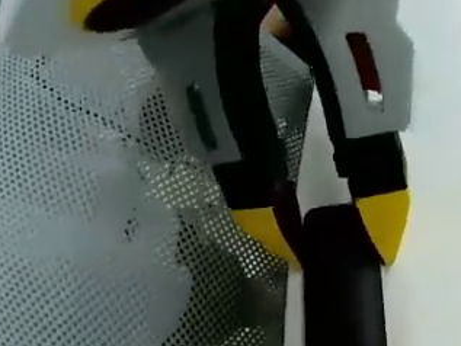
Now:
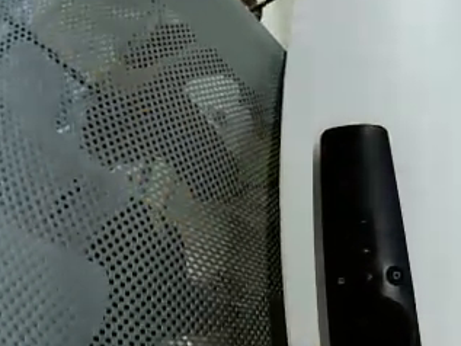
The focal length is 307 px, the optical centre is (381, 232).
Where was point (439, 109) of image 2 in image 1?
out of view
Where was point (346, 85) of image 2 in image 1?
hidden
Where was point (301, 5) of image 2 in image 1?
hidden
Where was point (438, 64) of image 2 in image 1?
out of view
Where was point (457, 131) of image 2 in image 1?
out of view
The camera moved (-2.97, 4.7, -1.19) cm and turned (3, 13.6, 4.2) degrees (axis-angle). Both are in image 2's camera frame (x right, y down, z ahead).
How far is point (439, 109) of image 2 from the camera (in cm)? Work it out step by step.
In image 1: out of view, so can't triangulate
Depth by eye: about 18.8 cm
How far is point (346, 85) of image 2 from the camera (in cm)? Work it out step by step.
In image 1: hidden, so can't triangulate
Depth by eye: about 19.8 cm
